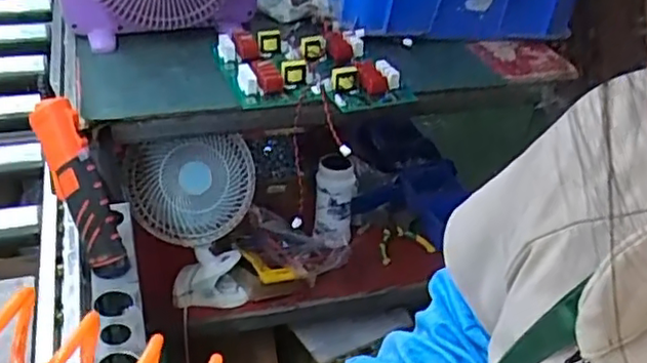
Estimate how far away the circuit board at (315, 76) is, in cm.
99.4
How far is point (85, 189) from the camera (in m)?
0.68
